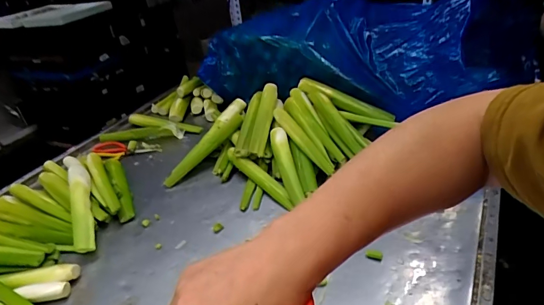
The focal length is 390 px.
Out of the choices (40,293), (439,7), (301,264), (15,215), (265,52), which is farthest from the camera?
(265,52)

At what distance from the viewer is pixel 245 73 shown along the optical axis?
113.6cm

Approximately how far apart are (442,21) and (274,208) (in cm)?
57.3

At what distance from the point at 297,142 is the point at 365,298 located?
40.5 cm

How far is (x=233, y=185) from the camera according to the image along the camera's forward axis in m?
0.90

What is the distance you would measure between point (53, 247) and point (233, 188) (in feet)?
1.26

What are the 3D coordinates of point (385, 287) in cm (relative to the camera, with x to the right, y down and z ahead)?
(18.1, 21.6, 62.1)

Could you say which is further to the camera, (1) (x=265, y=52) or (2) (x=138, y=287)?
(1) (x=265, y=52)

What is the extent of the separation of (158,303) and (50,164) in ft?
1.78

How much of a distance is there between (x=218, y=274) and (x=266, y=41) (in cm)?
91.8

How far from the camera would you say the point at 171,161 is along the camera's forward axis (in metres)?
1.05

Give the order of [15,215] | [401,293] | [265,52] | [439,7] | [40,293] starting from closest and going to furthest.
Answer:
[401,293]
[40,293]
[15,215]
[439,7]
[265,52]

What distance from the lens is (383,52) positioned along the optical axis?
0.98 meters

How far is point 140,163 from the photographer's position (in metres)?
1.04

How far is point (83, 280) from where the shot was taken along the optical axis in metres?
0.73

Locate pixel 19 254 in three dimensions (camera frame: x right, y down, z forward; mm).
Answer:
(-479, 194, 737)

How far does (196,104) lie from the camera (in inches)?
49.06

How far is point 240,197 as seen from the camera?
0.86m

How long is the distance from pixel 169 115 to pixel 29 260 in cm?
61.5

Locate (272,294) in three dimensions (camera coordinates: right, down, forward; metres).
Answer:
(0.001, 0.093, 0.252)

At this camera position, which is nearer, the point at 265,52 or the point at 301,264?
the point at 301,264

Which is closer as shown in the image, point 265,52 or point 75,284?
point 75,284

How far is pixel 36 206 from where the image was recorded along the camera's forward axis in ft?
2.85
